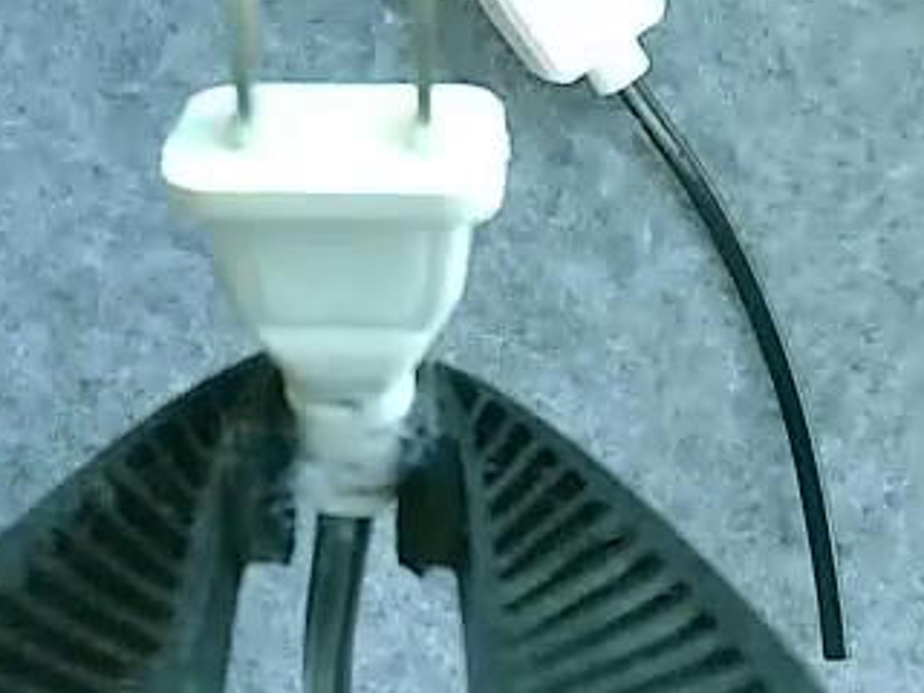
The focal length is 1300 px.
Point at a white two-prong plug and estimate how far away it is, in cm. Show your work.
Pixel: (336, 197)
Edge pixels: (163, 158), (468, 249)
Apparent size = √((468 - 163)² + (249 - 158)²) = 318 px
Actual size ≈ 2.5 cm
Depth = focal length × actual size / apparent size = 1300 × 2.5 / 318 = 10.2 cm
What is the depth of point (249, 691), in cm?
25.7
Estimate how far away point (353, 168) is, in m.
0.10
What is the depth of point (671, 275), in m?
0.26
